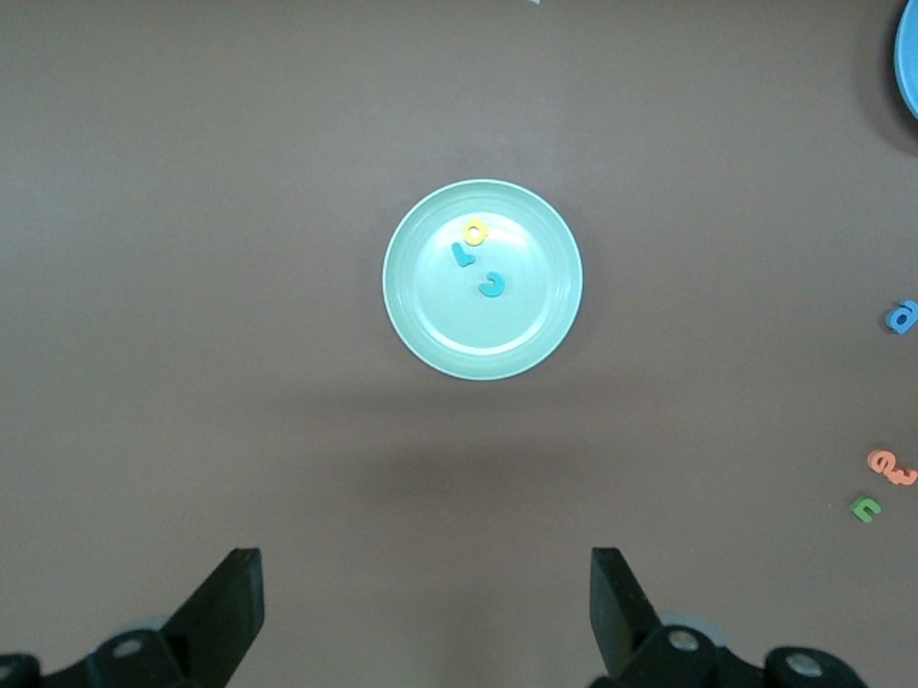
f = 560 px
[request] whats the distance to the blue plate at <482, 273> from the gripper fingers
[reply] about 16.8 in
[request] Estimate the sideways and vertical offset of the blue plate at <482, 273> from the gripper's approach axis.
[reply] 1.1 in to the right; 4.1 in up
